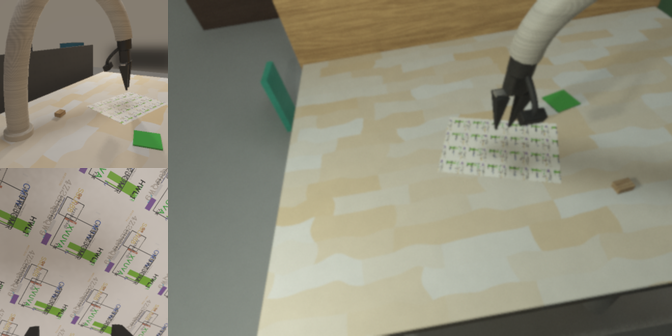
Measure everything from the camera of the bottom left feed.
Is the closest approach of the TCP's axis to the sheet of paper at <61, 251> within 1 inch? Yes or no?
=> yes
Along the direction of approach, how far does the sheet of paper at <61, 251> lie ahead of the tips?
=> 70 millimeters
